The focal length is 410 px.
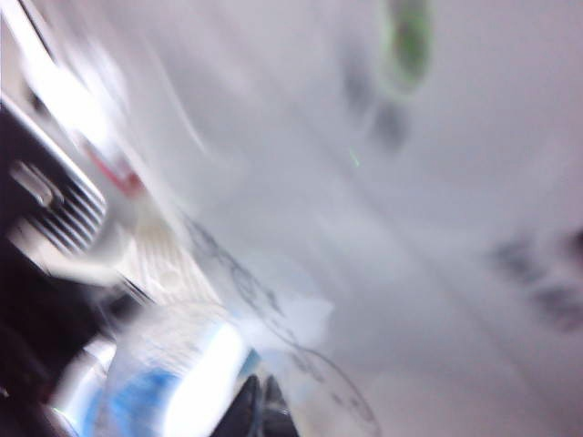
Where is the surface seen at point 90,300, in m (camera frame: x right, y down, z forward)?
(-0.103, 0.042, 0.207)

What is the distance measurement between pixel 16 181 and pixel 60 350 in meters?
0.080

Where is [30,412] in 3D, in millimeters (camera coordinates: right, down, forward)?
(-106, 78, 165)

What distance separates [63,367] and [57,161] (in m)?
0.092

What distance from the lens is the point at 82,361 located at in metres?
0.183

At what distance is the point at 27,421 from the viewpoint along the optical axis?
0.534 ft

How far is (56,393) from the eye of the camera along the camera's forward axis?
0.568ft

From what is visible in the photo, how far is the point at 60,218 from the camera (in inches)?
5.34

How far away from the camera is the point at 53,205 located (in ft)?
0.441

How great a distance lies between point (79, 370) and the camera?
0.593 ft

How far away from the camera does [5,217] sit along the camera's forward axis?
13.3 cm

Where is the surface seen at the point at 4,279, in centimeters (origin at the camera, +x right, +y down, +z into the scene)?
(-12.6, 2.7, 17.8)

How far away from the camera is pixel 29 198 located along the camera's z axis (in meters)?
0.133

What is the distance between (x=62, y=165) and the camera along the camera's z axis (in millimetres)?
135
